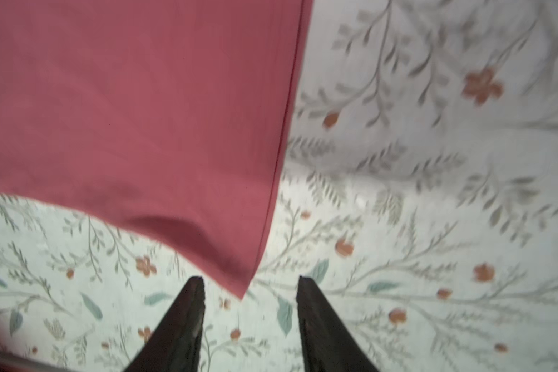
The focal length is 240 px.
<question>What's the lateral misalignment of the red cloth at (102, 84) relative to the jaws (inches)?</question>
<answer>4.2 in left to line up with the red cloth at (102, 84).</answer>
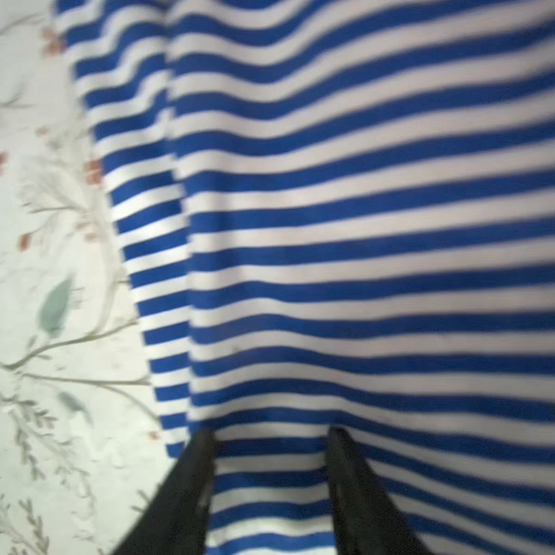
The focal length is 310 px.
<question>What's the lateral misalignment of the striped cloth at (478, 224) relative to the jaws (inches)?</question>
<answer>2.1 in right to line up with the striped cloth.</answer>
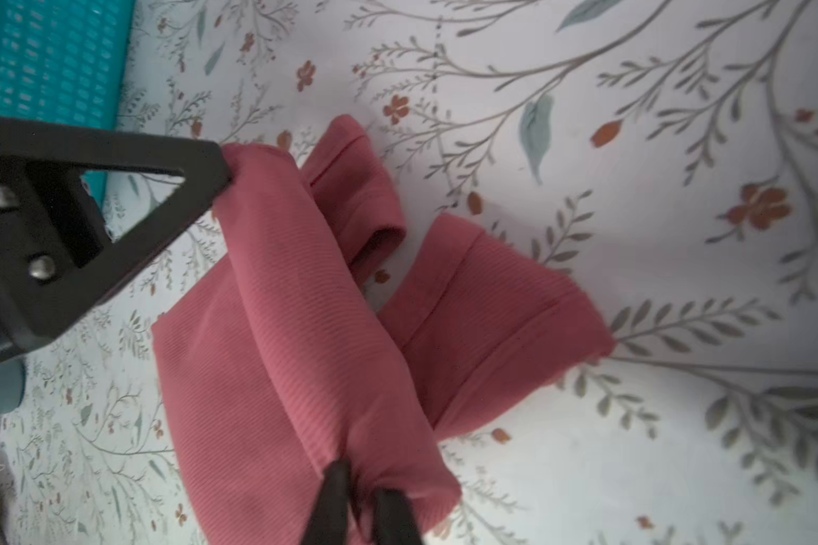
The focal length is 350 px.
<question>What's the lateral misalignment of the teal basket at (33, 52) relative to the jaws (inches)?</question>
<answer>10.8 in left to line up with the teal basket.</answer>
